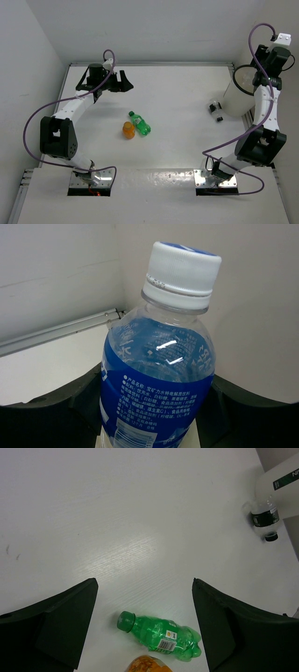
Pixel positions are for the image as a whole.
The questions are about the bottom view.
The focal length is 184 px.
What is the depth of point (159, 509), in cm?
39.3
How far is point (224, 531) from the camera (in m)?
0.482
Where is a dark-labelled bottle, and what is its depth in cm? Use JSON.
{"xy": [266, 518], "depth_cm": 51.1}
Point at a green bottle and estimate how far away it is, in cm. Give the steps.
Position in the image: (161, 637)
Endpoints: (155, 651), (164, 619)
Span in pixels = sqrt((164 - 155)^2 + (651 - 619)^2) = 33 px
Real span: about 5.2 cm
Distance = focal length * real span / span in pixels = 184 * 5.2 / 33 = 29.0 cm
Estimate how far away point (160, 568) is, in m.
0.374
